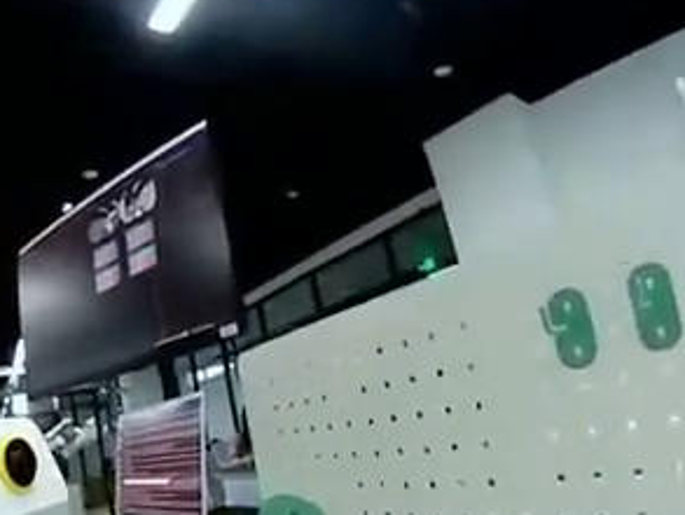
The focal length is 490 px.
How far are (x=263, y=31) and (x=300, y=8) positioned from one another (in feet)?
0.737

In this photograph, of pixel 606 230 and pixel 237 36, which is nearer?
pixel 606 230

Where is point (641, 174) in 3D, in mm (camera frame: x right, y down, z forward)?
(1645, -529, 2358)

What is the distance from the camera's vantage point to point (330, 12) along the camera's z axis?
7.243 feet

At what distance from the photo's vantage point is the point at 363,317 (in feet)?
1.261

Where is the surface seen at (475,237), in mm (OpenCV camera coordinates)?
(799, -137, 2914)

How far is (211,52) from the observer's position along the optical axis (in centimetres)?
228.8

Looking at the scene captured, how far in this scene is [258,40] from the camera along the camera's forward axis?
2297 mm

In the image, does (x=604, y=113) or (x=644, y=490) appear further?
(x=604, y=113)

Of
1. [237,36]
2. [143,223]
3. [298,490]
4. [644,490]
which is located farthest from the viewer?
[237,36]

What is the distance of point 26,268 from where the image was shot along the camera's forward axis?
937mm

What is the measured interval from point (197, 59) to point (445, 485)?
2436 millimetres

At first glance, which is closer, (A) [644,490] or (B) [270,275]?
(A) [644,490]

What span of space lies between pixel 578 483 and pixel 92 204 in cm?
90.1

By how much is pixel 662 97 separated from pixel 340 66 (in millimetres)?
1803

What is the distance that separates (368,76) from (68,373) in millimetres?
2341

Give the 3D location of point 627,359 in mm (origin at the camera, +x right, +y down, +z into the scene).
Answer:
(156, 47, 233)

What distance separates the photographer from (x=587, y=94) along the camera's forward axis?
2.596 meters

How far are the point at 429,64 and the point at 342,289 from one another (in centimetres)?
242.0

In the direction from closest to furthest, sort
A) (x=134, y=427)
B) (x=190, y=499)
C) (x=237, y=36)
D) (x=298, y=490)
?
(x=298, y=490) → (x=190, y=499) → (x=134, y=427) → (x=237, y=36)

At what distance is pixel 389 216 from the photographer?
4105mm

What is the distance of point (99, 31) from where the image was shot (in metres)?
1.905

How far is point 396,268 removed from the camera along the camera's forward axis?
408.8 centimetres
